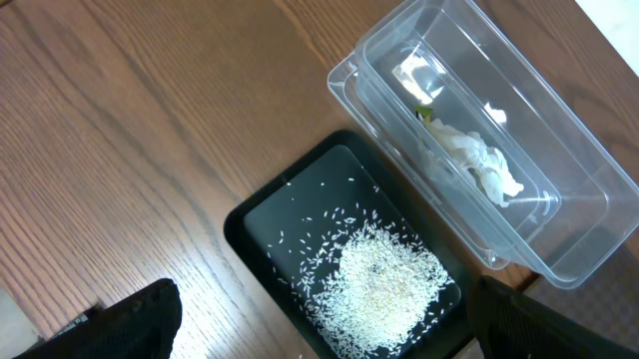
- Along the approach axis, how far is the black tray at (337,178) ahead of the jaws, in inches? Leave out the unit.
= 11.4
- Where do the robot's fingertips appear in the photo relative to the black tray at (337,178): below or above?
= below
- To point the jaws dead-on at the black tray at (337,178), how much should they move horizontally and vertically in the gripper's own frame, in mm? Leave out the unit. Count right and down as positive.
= 19, 102
